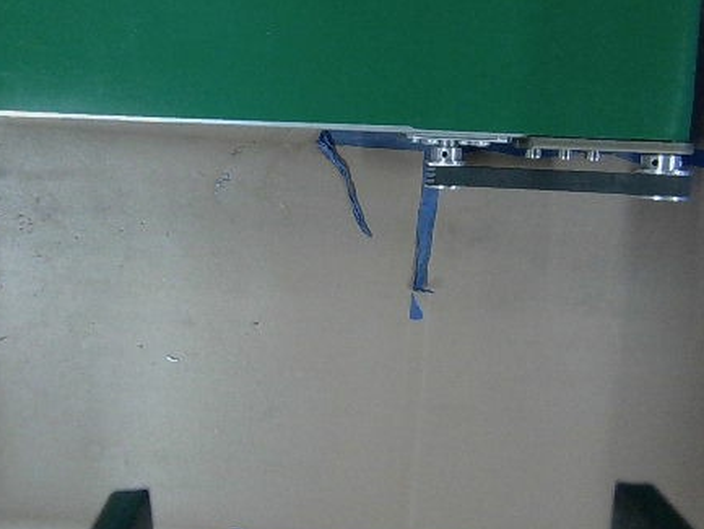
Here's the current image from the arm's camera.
Measured from the camera, the spot at pixel (534,285) sits behind the spot at pixel (547,13) by 8.6 cm.
From where the picture was taken, the spot at pixel (101,139) is about 41.5 cm away.
In the real scene, the spot at pixel (329,469) and the spot at pixel (286,432) are separated by 3.3 cm, point to point.
The depth at the spot at pixel (286,432) is 44.3 cm.
The distance from the spot at pixel (117,520) to the spot at pixel (101,139) is 32.1 cm.
Taking depth into account, the spot at pixel (547,13) and the spot at pixel (456,56) are 4.6 cm apart.
